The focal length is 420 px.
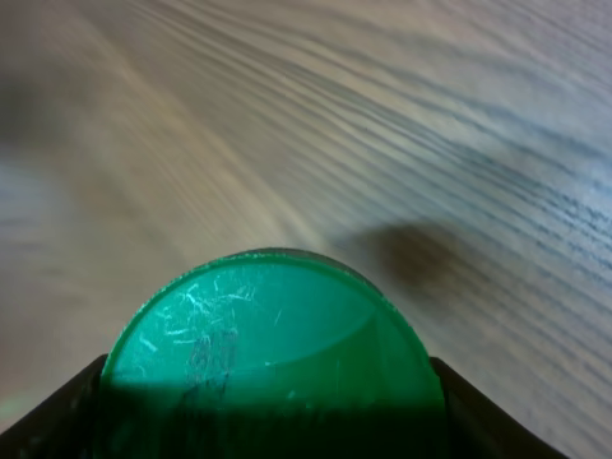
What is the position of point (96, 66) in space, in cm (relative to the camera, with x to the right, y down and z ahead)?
(-15.2, -11.8, 28.9)

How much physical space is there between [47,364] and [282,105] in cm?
27.3

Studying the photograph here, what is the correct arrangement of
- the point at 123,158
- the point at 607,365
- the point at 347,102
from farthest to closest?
the point at 123,158, the point at 347,102, the point at 607,365

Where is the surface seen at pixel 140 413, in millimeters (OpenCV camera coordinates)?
(-30, 33, 73)

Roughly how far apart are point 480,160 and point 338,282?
14.1 centimetres

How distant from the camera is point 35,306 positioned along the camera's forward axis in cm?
31.9

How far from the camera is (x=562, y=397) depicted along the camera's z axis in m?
0.179

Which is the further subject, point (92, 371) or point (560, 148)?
point (560, 148)

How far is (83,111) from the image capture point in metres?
0.295

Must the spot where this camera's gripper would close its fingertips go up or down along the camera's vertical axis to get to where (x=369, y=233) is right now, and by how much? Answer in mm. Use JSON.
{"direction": "up", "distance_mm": 32}

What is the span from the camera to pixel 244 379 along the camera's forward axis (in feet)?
0.241

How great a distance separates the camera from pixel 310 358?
74 mm

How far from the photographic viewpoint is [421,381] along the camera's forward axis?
0.075 metres

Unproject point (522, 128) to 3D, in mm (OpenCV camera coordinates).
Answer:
(94, -44, 184)

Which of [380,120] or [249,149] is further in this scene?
[249,149]

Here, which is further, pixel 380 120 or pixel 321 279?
pixel 380 120

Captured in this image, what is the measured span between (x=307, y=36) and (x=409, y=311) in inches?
6.06

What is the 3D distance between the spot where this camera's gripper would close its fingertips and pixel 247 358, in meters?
0.024

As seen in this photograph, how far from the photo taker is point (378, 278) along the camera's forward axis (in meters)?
0.210

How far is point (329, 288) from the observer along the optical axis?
0.076 m

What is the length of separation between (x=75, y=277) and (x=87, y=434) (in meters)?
0.261

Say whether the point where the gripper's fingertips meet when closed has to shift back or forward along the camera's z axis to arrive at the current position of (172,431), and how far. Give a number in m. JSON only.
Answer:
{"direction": "back", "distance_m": 0.022}

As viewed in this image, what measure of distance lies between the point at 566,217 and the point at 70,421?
189 millimetres

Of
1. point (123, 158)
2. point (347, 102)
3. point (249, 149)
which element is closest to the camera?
point (347, 102)

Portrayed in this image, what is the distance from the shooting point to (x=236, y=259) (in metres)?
0.077

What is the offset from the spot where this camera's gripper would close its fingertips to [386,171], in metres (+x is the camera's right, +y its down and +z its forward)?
(0.046, -0.063, 0.113)

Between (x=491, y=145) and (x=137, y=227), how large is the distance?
0.715ft
